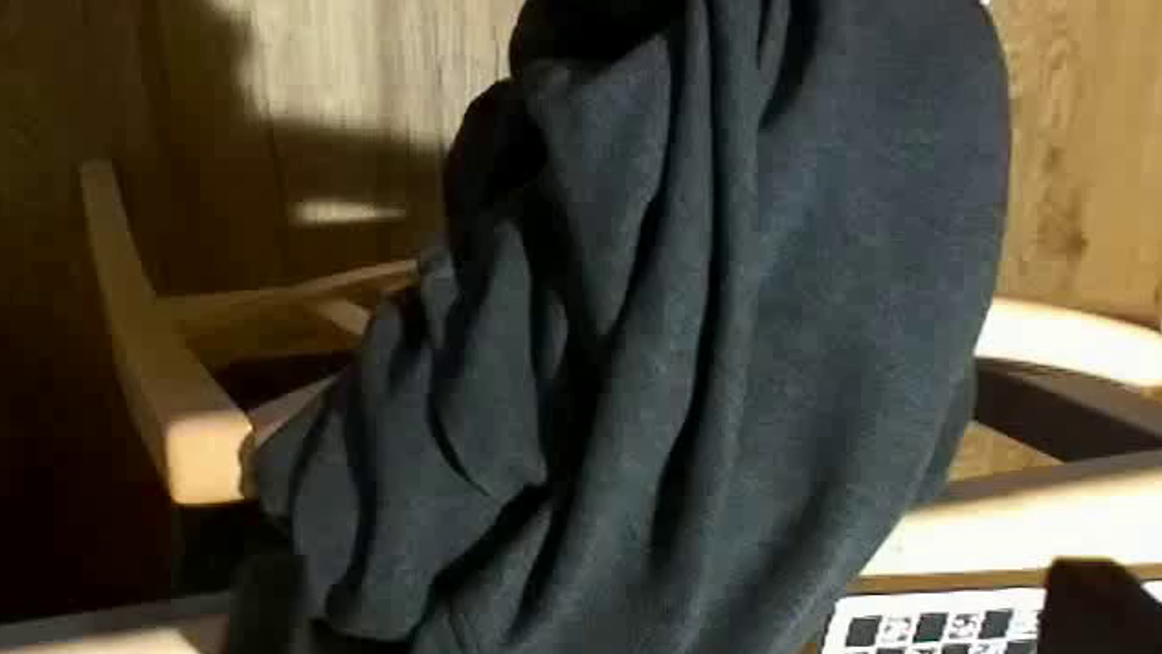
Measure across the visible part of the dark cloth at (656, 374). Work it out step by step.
Physical size ≈ 18.3 cm
Edge pixels: (446, 248), (896, 518)
Size in the image = √((896 - 446)² + (518 - 248)²) = 525 px
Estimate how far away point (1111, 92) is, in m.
1.569
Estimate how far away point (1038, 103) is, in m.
1.546
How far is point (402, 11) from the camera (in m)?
1.309
